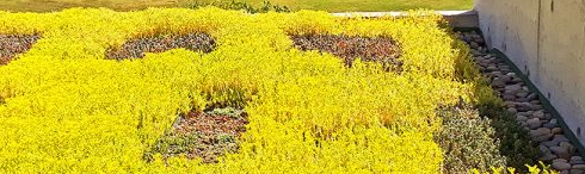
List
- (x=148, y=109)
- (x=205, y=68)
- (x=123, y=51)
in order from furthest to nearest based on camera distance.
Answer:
1. (x=123, y=51)
2. (x=205, y=68)
3. (x=148, y=109)

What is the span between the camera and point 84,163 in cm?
586

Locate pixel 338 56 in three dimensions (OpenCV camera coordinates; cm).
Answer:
(53, -35, 1008)

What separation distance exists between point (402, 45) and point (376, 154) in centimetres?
463

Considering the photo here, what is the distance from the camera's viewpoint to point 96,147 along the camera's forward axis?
6355 millimetres

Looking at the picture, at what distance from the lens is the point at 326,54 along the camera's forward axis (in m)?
9.77

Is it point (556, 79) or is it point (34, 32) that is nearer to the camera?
point (556, 79)

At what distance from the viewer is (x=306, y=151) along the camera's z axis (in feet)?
20.7

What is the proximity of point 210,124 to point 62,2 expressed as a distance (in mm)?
10959

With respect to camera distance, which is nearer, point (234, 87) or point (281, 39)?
point (234, 87)

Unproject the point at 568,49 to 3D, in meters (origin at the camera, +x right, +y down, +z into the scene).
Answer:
(2.48, -0.34, 7.86)

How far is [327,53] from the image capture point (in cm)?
1012

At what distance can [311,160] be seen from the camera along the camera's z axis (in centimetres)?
612

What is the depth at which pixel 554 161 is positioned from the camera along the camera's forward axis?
22.3 ft

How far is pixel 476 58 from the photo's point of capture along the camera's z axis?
1077 cm

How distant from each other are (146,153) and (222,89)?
1.99m

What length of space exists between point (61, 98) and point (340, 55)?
3590mm

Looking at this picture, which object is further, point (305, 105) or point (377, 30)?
point (377, 30)

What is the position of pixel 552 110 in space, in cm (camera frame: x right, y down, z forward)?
(246, 22, 831)

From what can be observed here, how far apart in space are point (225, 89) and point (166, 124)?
130 centimetres

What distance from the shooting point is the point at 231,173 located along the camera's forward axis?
5.69m

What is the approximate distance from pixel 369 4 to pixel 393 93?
9852 mm

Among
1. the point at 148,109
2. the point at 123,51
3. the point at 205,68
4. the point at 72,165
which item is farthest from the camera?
the point at 123,51
